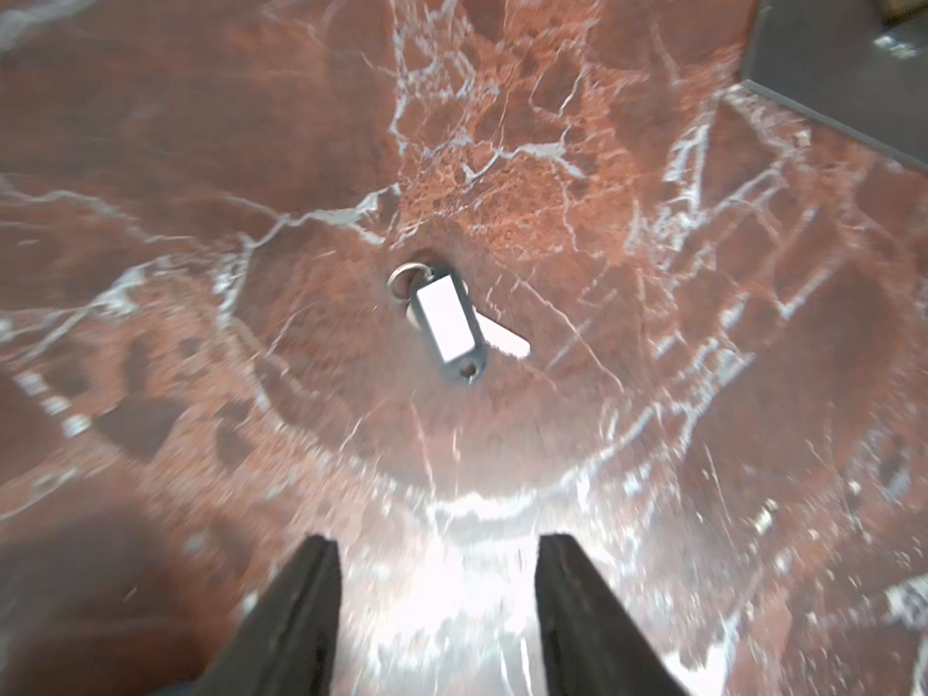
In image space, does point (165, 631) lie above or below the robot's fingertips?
Point (165, 631) appears below the robot's fingertips in the image.
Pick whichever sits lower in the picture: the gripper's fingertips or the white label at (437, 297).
The gripper's fingertips are lower in the picture.
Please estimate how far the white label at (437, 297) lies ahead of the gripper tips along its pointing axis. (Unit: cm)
Around 10.3 centimetres forward.
